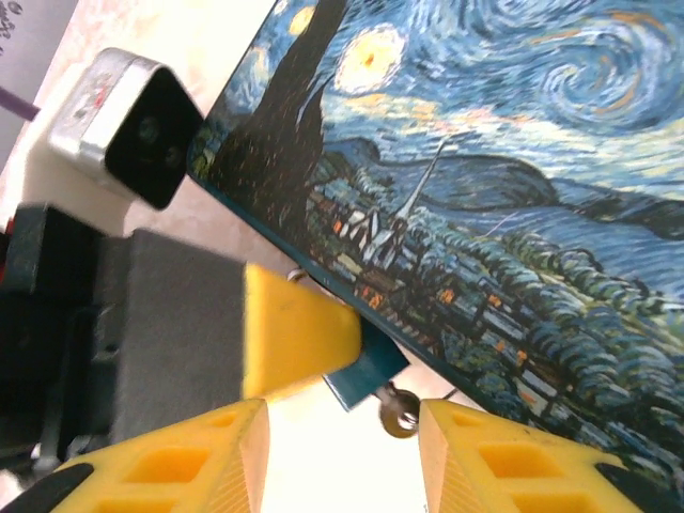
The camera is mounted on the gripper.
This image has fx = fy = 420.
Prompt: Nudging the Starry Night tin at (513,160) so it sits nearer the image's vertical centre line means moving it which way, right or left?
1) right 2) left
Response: 2

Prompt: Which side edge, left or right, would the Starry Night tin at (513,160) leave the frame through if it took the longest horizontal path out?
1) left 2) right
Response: 1

